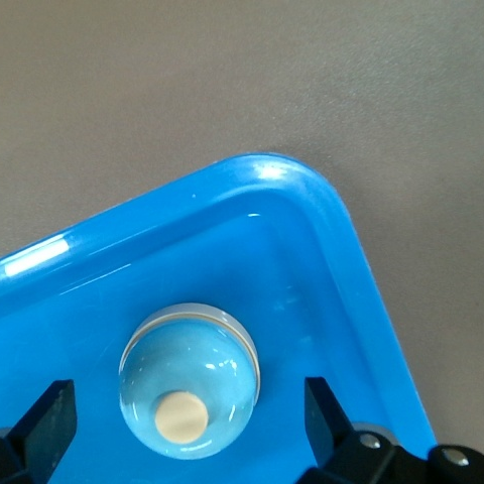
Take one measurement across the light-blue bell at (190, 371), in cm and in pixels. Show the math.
True size ≈ 6.2 cm
Edges: (190, 304), (190, 459)
Size in the image = 459 − 304 = 155 px
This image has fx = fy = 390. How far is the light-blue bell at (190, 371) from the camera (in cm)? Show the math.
Depth = focal length × true size / size in the image = 390 × 6.2 / 155 = 15.6 cm
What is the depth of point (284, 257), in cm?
17.6
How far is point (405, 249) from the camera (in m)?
0.18
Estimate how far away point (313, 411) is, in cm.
13.5
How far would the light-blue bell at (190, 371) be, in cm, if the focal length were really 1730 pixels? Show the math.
Depth = focal length × true size / size in the image = 1730 × 6.2 / 155 = 69.2 cm
